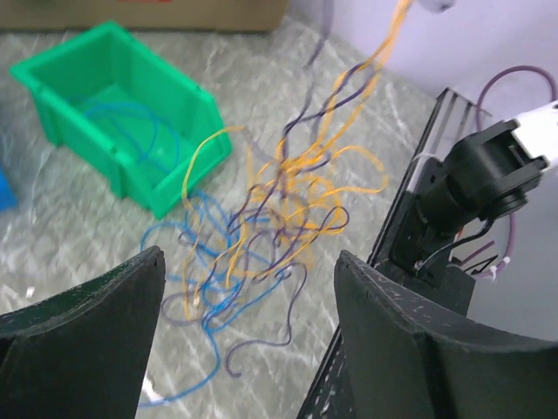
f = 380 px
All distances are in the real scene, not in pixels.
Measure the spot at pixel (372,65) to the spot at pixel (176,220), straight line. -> Around 44.5 cm, point to point.
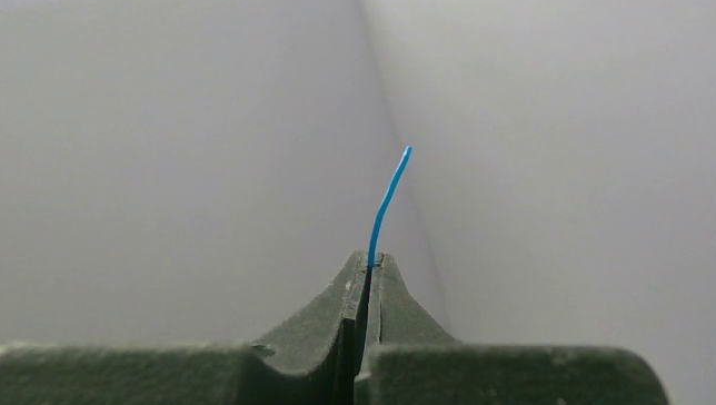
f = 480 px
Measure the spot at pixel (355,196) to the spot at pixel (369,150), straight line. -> Around 10.0 cm, point to point.
